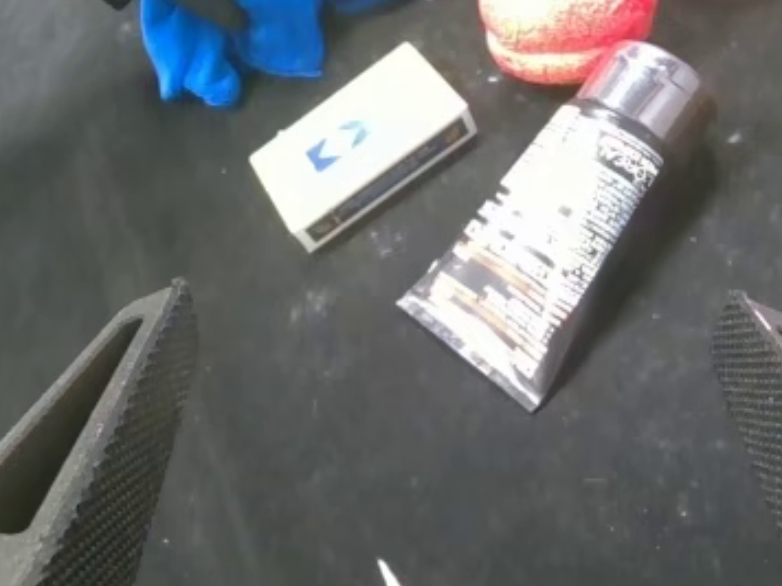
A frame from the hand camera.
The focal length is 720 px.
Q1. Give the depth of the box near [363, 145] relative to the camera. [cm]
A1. 32.8 centimeters

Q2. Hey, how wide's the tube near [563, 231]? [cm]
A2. 5.5 centimeters

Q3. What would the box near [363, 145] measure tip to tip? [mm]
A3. 98 millimeters

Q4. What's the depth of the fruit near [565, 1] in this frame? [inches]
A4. 10.7 inches

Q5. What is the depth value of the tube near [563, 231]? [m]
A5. 0.253 meters

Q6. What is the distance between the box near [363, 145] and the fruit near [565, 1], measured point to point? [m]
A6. 0.106 meters

